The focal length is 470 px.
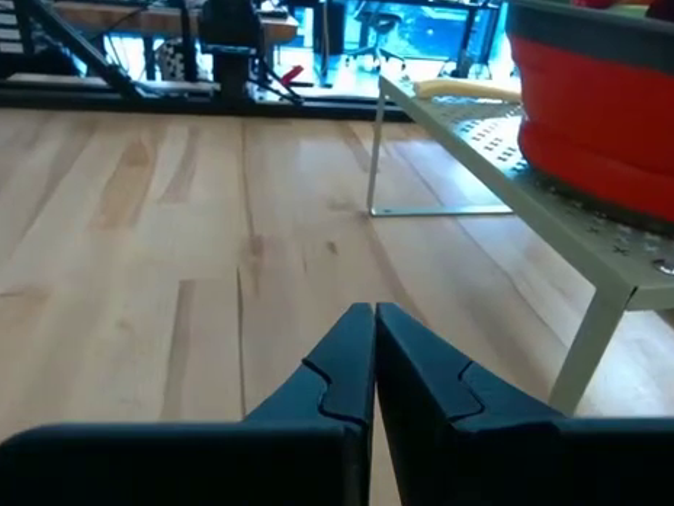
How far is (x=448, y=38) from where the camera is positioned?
4.19m

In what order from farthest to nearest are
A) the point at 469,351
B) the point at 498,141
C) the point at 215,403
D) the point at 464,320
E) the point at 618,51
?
the point at 464,320 → the point at 469,351 → the point at 498,141 → the point at 215,403 → the point at 618,51

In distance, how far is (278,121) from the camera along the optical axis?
0.71 m

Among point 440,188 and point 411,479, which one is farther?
point 440,188

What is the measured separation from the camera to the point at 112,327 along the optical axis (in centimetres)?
31.3

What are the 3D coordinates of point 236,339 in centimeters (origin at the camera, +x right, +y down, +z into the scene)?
(-6.7, 5.7, 31.5)

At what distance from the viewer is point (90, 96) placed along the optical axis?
2.173 feet

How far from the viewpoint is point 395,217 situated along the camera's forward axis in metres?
0.49

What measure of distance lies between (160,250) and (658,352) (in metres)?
0.39

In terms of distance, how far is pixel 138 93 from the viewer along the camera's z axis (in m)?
0.67

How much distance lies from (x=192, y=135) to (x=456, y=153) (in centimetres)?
42.7

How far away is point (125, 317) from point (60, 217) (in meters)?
0.16

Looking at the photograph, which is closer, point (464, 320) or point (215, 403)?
point (215, 403)

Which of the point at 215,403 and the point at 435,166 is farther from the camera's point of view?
the point at 435,166

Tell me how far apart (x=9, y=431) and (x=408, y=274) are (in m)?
0.29

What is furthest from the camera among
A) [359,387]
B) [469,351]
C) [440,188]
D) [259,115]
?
[259,115]

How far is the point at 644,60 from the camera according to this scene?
157 mm

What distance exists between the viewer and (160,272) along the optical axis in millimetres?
368

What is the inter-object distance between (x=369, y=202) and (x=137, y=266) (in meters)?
0.23

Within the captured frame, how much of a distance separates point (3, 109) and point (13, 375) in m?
0.53

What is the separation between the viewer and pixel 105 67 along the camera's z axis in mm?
644

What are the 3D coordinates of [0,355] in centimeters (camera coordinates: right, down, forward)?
(-20.2, 6.2, 28.3)

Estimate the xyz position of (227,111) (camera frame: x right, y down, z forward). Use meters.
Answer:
(-0.164, -0.212, 0.706)
